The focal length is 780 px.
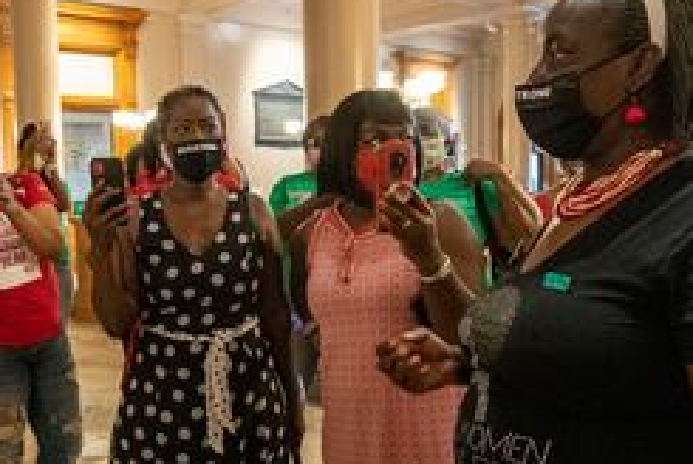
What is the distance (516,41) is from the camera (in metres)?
10.7

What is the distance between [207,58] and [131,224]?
29.6 ft

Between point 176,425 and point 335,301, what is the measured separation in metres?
0.50

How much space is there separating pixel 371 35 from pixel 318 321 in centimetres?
249

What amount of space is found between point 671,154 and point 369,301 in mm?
784

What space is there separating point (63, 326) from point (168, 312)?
1133mm

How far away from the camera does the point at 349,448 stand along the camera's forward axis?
69.8 inches

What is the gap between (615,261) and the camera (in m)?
1.01

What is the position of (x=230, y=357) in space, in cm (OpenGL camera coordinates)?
(-29, -31, -186)

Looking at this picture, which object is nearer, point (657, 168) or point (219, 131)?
point (657, 168)

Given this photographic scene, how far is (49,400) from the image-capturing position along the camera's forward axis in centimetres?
267

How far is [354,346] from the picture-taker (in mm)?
1748

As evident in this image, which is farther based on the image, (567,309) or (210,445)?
(210,445)

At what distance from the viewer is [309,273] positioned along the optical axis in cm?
187

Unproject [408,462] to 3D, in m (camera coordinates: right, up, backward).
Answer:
(0.12, -0.50, -1.73)

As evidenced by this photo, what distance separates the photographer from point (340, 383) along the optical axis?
5.79 ft

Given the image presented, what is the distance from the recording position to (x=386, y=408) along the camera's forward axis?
5.68ft

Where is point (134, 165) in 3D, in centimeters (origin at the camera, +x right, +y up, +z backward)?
(-72, 22, -254)

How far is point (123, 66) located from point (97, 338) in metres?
3.85

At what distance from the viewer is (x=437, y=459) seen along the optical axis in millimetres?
1724
